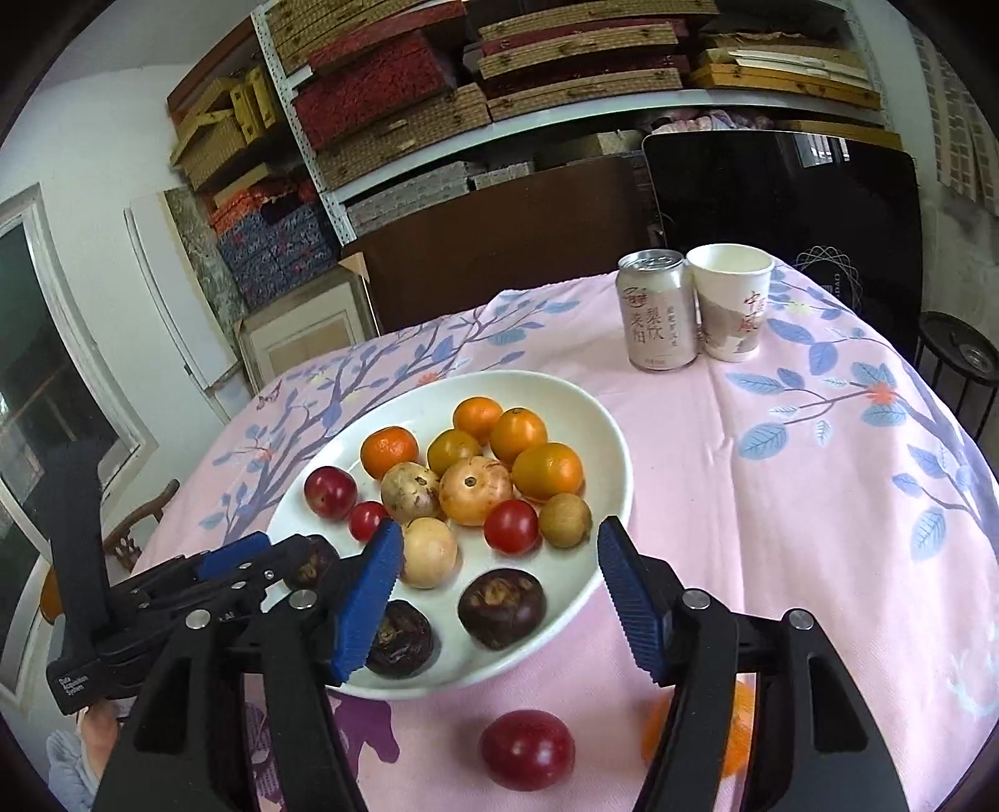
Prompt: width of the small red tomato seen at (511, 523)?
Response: Best guess: 0.029 meters.

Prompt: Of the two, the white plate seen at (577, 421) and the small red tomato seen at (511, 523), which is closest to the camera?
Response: The small red tomato is nearer the lens.

